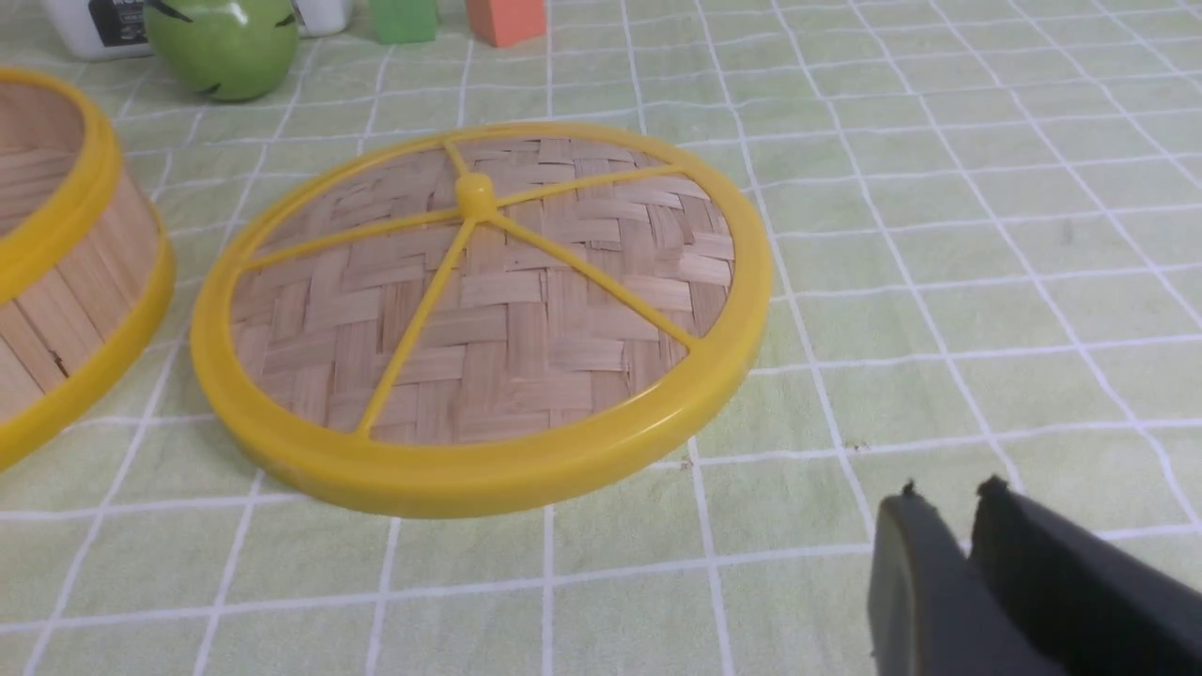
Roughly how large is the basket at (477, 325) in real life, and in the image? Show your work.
Physical size ≈ 21.1 cm
Edges: (200, 382), (770, 260)
Size in pixels = √((770 − 200)² + (382 − 260)²) = 583 px
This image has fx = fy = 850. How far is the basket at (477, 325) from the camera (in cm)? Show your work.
Depth = focal length × physical size / size in pixels = 850 × 21.1 / 583 = 30.8 cm
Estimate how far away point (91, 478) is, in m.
0.298
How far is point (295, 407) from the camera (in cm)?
28.1
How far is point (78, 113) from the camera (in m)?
0.347
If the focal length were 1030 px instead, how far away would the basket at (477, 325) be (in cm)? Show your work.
Depth = focal length × physical size / size in pixels = 1030 × 21.1 / 583 = 37.3 cm
